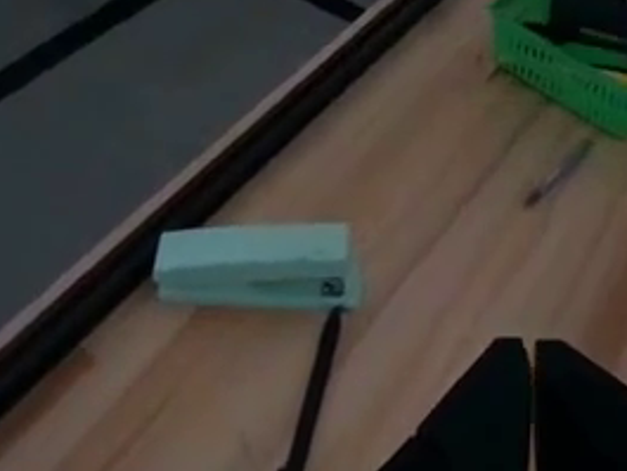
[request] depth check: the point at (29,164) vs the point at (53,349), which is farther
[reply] point at (29,164)
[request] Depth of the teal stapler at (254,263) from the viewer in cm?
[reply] 45.2
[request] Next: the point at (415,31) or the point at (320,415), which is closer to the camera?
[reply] point at (320,415)
